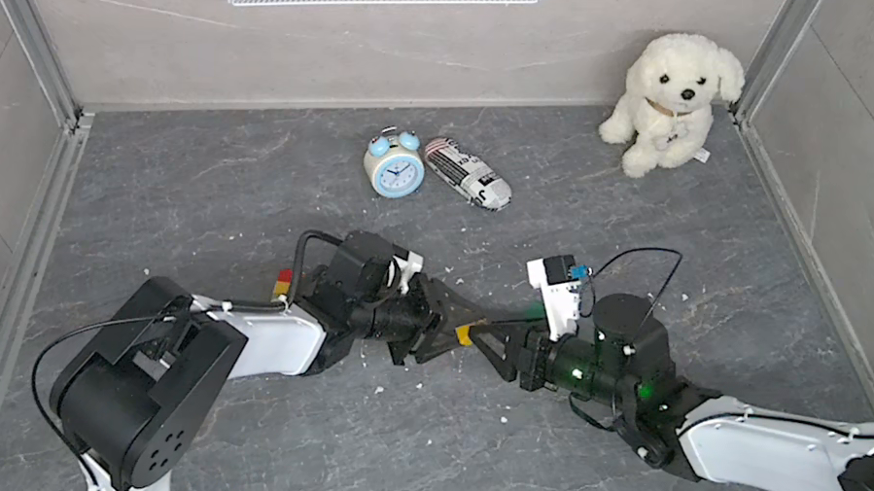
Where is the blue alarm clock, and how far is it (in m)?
(395, 163), 1.062 m
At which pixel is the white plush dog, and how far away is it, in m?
(665, 114), 1.061 m
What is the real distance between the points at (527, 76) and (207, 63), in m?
0.545
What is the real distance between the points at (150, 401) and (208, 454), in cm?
40.9
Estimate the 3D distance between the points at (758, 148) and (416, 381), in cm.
77.0
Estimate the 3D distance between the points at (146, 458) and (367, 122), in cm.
79.8
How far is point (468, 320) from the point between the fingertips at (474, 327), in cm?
4.7
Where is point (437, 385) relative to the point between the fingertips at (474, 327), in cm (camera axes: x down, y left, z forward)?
8.3, 4.3, 3.4
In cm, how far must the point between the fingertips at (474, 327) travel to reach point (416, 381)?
11.2
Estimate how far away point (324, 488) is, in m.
0.836
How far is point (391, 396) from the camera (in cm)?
90.8
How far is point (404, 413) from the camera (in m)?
0.894
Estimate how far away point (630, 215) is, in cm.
109.4
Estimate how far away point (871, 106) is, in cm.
99.2
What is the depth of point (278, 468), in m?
0.852
